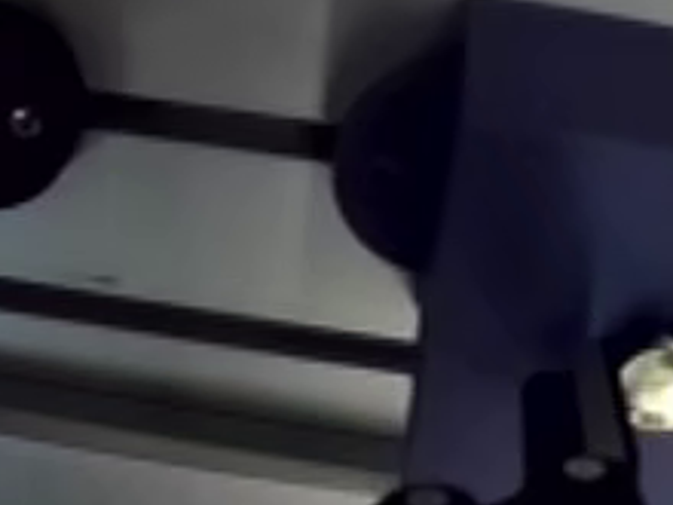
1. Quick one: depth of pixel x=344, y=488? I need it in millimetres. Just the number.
278
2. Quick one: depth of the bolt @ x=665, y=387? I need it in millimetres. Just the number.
178
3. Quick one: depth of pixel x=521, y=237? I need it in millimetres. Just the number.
176
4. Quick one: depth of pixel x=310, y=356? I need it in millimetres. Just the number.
276
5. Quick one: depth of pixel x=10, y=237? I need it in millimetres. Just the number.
268
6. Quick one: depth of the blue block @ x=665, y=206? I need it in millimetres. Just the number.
171
